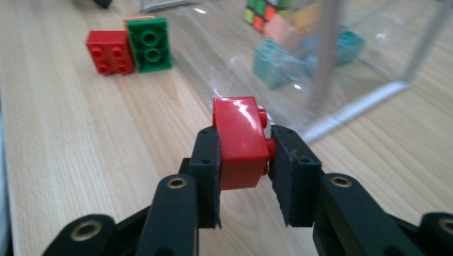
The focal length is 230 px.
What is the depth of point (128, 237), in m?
0.063
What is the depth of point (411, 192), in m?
0.164
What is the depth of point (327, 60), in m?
0.099
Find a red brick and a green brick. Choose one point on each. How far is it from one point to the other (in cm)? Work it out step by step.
Red brick: at (109, 51), depth: about 19.3 cm
Green brick: at (150, 44), depth: about 19.7 cm
Gap in the image plane: about 3.4 cm
Depth gap = 19.7 - 19.3 = 0.4 cm
Straight-line distance = sqrt(gap in the image plane^2 + depth gap^2) = sqrt(3.4^2 + 0.4^2) = 3.4 cm
